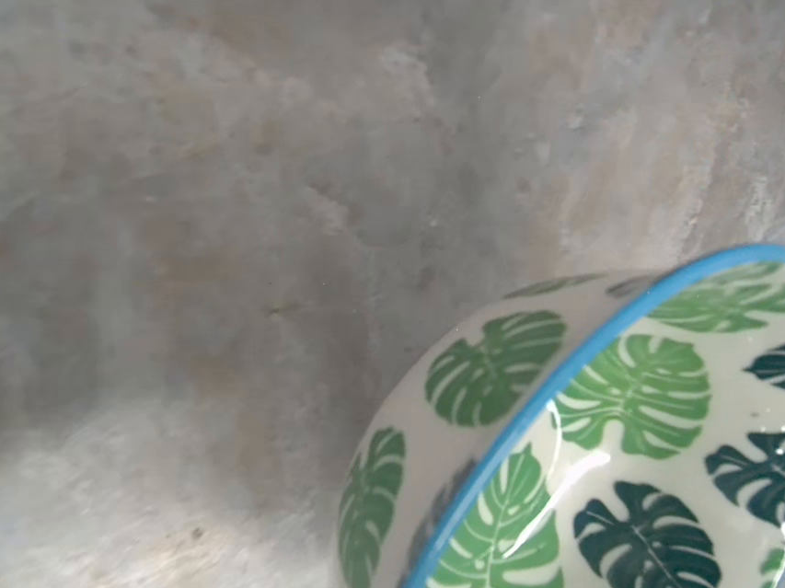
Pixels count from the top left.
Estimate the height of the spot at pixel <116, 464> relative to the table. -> 0.0 cm.
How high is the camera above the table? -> 14.9 cm.
